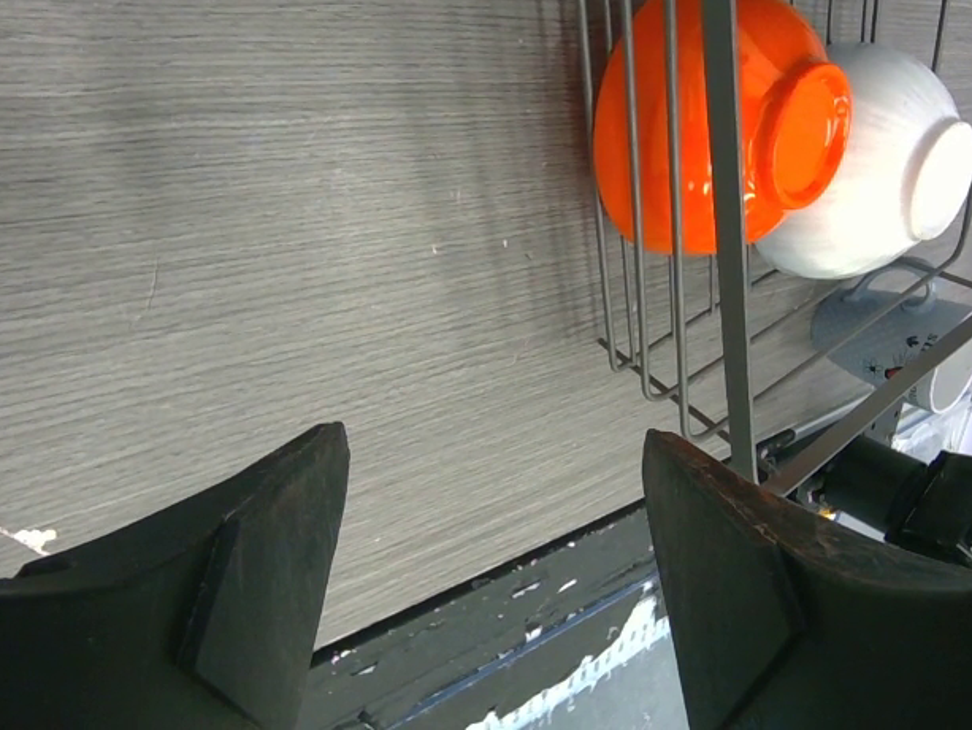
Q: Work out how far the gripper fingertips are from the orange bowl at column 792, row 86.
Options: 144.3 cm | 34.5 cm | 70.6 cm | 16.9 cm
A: 16.9 cm
